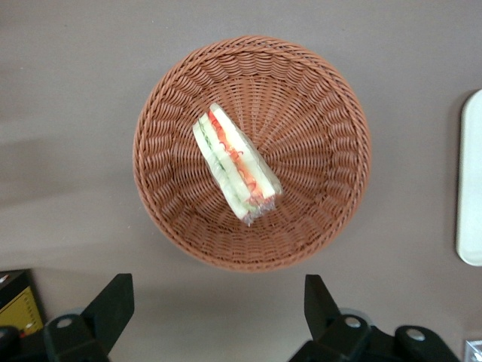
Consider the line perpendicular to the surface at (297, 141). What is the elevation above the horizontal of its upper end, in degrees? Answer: 86°.
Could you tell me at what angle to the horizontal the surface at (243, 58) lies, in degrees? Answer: 64°.
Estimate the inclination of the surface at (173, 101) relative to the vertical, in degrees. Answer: 27°.
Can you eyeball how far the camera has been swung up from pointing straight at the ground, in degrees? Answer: 14°.
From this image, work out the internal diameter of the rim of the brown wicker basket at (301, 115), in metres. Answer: 0.27 m.
